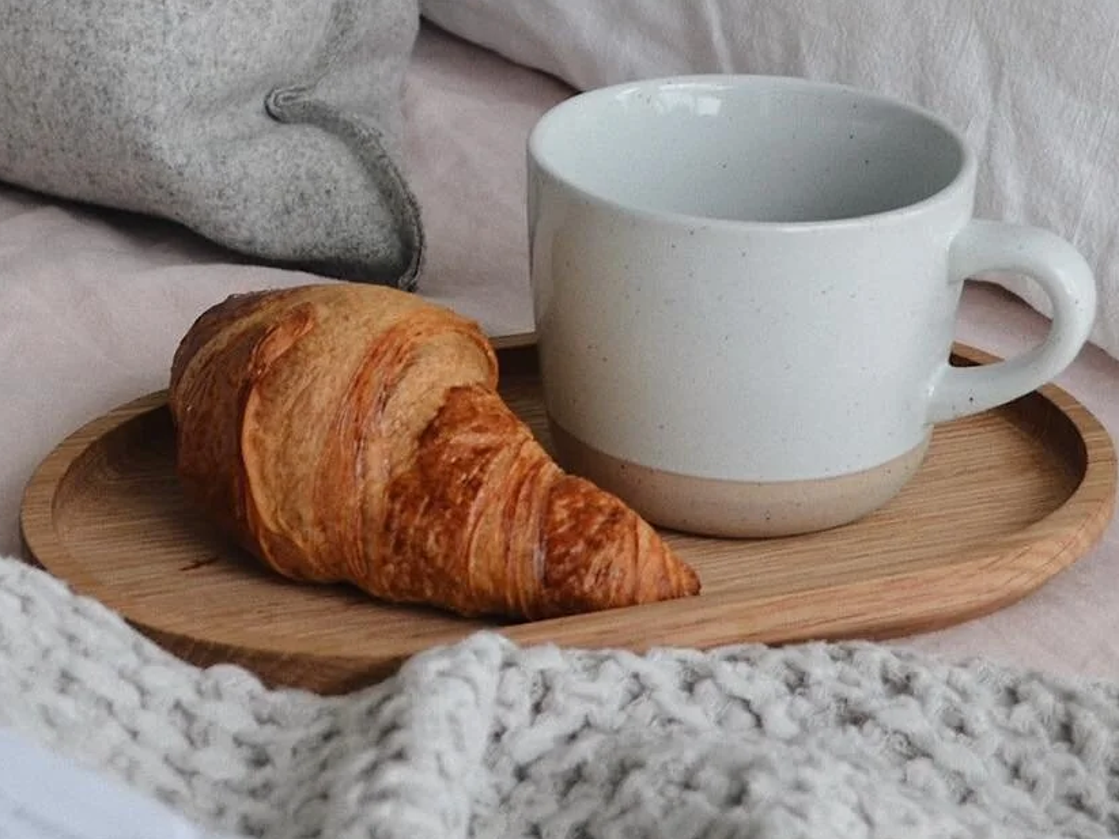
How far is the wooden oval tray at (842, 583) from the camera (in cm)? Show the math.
Edge pixels: (24, 556), (1113, 445)
Actual size ≈ 30.5 cm
Size in the image = √((1113 - 24)² + (556 - 445)²) = 1095 px
Focal length ≈ 2430 px
Distance from the camera = focal length · actual size / size in the image = 2430 · 30.5 / 1095 = 67.7 cm
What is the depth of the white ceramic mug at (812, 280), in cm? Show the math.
Edge pixels: (531, 308), (1097, 308)
Actual size ≈ 15.7 cm
Size in the image = 1097 - 531 = 566 px
Distance from the camera = focal length · actual size / size in the image = 2430 · 15.7 / 566 = 67.4 cm
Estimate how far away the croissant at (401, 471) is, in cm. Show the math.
Edge pixels: (179, 470), (696, 573)
Actual size ≈ 14.2 cm
Size in the image = √((696 - 179)² + (573 - 470)²) = 527 px
Distance from the camera = focal length · actual size / size in the image = 2430 · 14.2 / 527 = 65.5 cm
